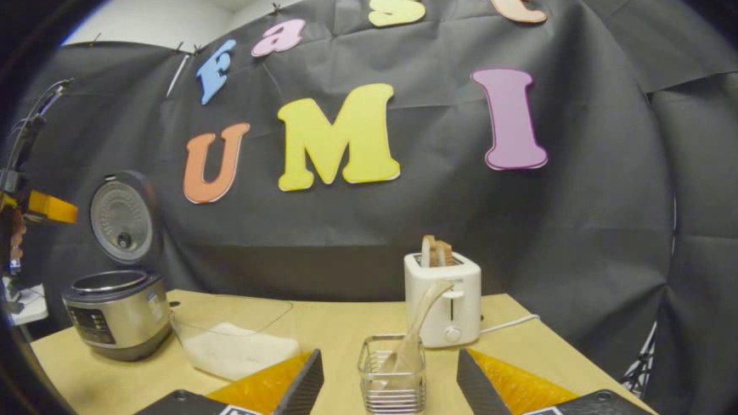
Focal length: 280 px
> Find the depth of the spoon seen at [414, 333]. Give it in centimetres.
From where the picture was taken, the spoon seen at [414, 333] is about 30.9 centimetres away.
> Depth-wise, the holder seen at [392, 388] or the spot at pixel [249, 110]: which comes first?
The holder seen at [392, 388] and the spot at pixel [249, 110] differ in depth, and the closer of them is the holder seen at [392, 388].
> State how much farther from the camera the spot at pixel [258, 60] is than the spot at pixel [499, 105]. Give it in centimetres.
Along the depth axis, the spot at pixel [258, 60] lies beyond the spot at pixel [499, 105] by 28.8 centimetres.
